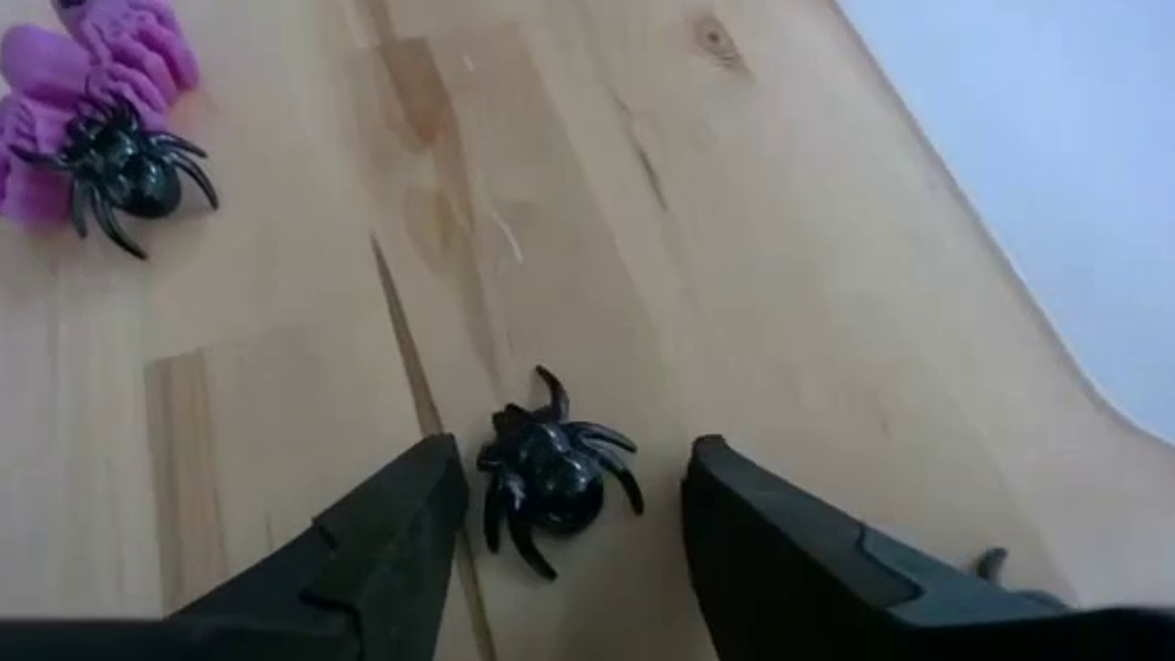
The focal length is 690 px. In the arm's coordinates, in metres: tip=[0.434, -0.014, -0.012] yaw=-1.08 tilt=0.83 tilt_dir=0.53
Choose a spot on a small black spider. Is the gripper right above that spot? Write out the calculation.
Small black spider: at (557, 475)
Going straight down, the gripper lands at: (578, 482)
Error right in the picture ≈ -0.003 m
Error up in the picture ≈ 0.001 m
Picture right, in the arm's axes = (cos(yaw), sin(yaw)) = (cos(-1.08), sin(-1.08)) = (0.471, -0.882)
Picture up, in the arm's axes = (-sin(yaw), cos(yaw)) = (0.882, 0.471)
Move = error right × picture right + error up × picture up = -0.003 × (0.471, -0.882) + 0.001 × (0.882, 0.471) = (-0.001, 0.003) m
Target = tip + move = (0.434, -0.014) + (-0.001, 0.003) = (0.433, -0.011) m
Length of the move = √((-0.001)² + 0.003²) = 0.003 m
Lined up (within 0.02 m)? 0.003 < 0.02, so yes
